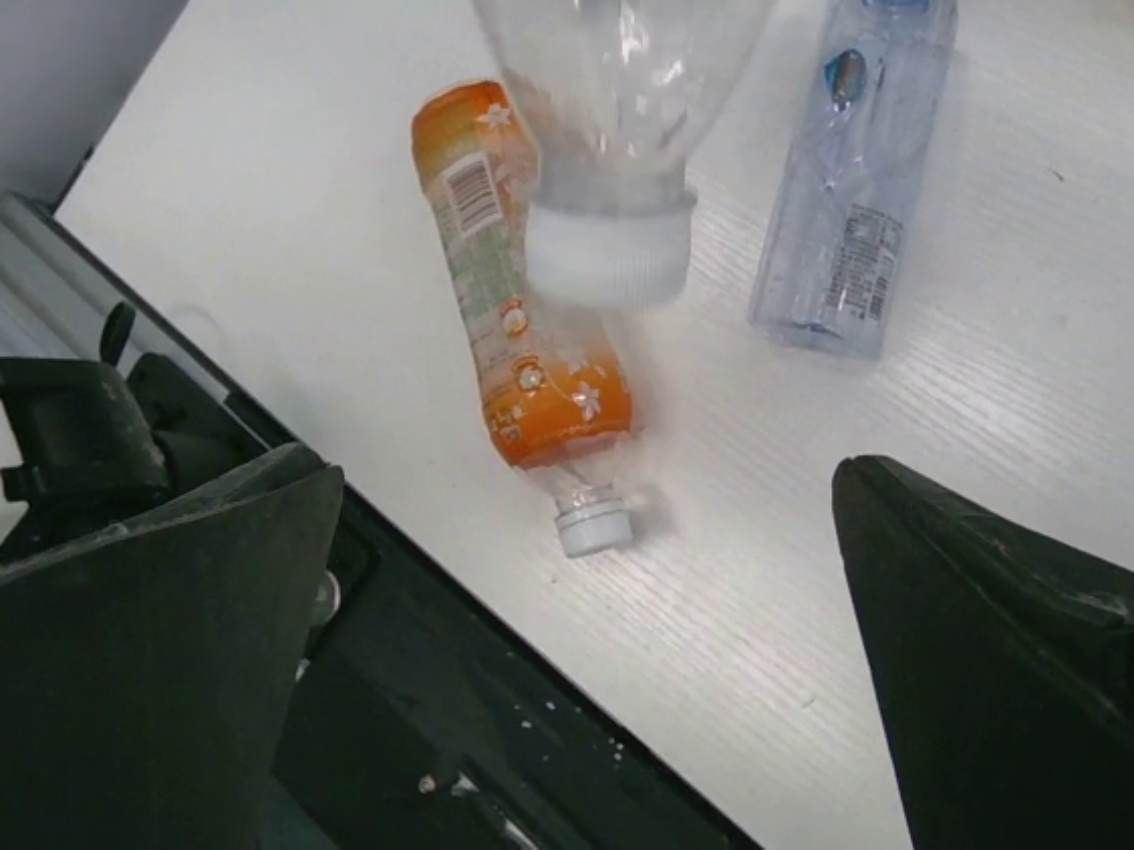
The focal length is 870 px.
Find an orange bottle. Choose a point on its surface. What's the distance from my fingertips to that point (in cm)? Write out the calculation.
Where the fingertips would meet: pixel (580, 469), depth ~ 14.9 cm
Orange bottle: pixel (550, 381), depth ~ 35.7 cm
Ahead = object depth - fingertip depth = 35.7 - 14.9 = 20.8 cm
Right of the fingertips ~ -1.6 cm
Down from the fingertips ~ -1.0 cm
Straight-line distance = sqrt(ahead**2 + right**2 + down**2) = sqrt(20.8**2 + (-1.6)**2 + (-1.0)**2) = 20.9 cm
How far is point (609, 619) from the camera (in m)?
0.395
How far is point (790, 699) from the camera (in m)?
0.363
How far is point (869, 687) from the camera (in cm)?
35.3
